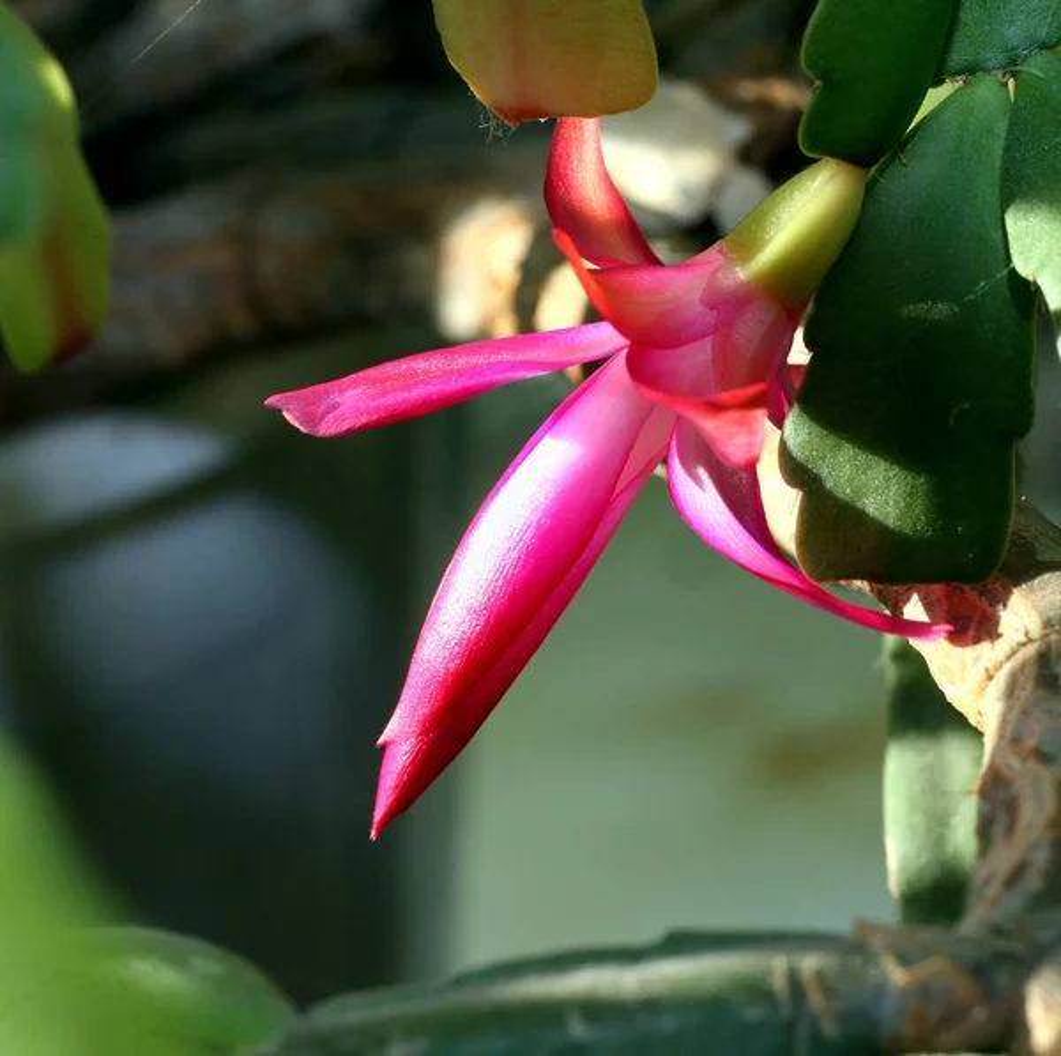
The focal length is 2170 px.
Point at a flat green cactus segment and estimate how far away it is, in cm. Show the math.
Location: (916, 367)
Edge pixels: (885, 582), (962, 87)
Apparent size = √((962 − 885)² + (582 − 87)²) = 501 px
Physical size ≈ 4.1 cm
Depth = focal length × physical size / apparent size = 2170 × 4.1 / 501 = 17.8 cm
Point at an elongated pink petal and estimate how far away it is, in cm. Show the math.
Location: (515, 570)
Edge pixels: (377, 821), (628, 379)
Apparent size = √((628 − 377)² + (821 − 379)²) = 508 px
Physical size ≈ 3.9 cm
Depth = focal length × physical size / apparent size = 2170 × 3.9 / 508 = 16.7 cm
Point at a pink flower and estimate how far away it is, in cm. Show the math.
Location: (582, 453)
Edge pixels: (375, 830), (715, 246)
Apparent size = √((715 − 375)² + (830 − 246)²) = 676 px
Physical size ≈ 5.3 cm
Depth = focal length × physical size / apparent size = 2170 × 5.3 / 676 = 17.0 cm
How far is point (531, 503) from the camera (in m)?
0.168
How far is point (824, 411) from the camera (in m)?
0.178
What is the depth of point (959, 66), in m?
0.182
